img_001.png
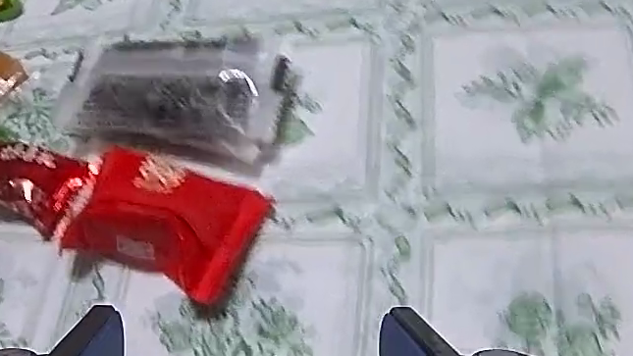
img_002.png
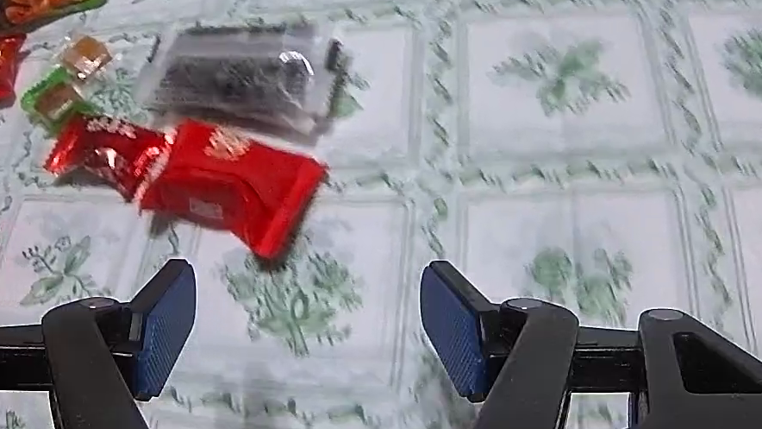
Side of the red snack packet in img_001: left.
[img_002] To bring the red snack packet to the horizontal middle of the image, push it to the right.
